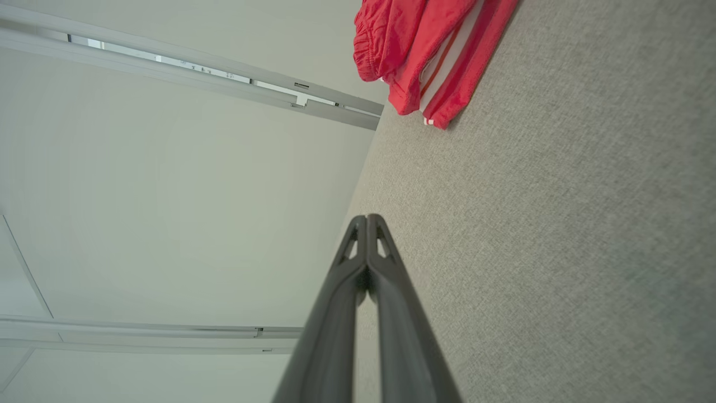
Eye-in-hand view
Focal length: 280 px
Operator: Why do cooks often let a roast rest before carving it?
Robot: Resting helps the meat hold on to its juices when it is cut.
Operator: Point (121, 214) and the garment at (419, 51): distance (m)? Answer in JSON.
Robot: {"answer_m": 0.945}
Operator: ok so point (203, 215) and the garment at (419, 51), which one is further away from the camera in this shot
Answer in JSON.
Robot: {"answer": "point (203, 215)"}
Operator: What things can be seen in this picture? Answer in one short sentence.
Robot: A red garment, a grey textured surface, pale panels with rails, and a dark grey gripper are in view.
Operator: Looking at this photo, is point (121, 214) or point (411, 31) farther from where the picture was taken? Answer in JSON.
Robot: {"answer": "point (121, 214)"}
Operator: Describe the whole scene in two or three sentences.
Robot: A dark grey two-fingered gripper reaches in from the bottom of the picture over a plain grey, fabric-like surface. A piece of red clothing with white trim lies near the top. On the left are large pale panels with light-coloured rails running between them.
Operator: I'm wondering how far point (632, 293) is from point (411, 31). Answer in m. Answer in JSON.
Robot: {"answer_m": 0.219}
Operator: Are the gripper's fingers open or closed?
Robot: Closed, with the tips together
